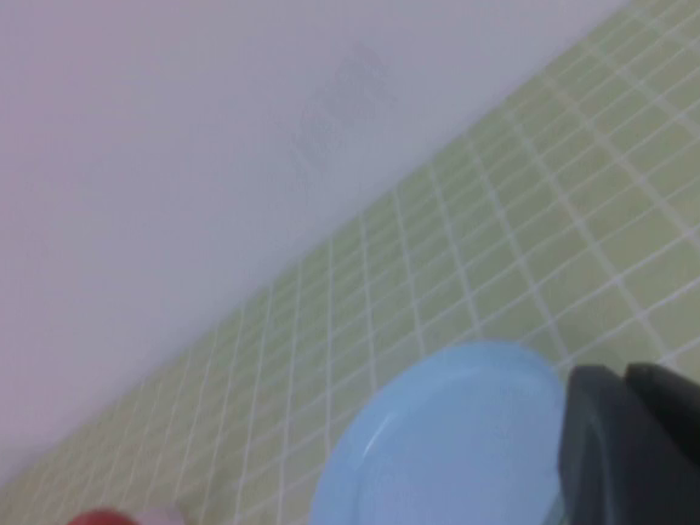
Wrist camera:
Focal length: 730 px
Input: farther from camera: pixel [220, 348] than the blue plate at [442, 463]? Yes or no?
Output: Yes.
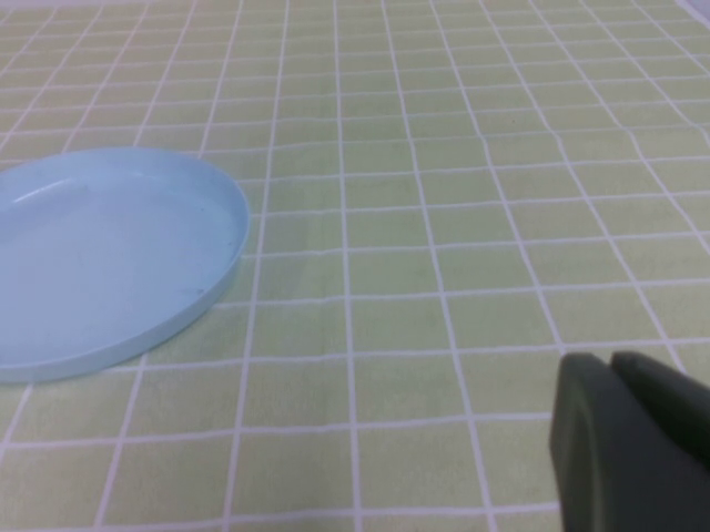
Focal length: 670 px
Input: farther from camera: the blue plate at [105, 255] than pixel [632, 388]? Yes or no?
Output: Yes.
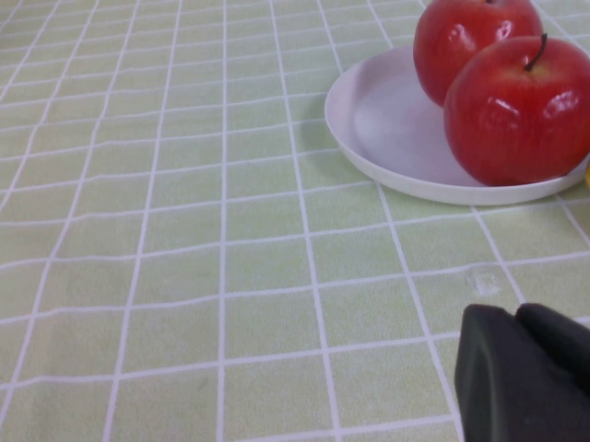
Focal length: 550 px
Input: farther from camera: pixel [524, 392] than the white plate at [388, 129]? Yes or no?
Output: No.
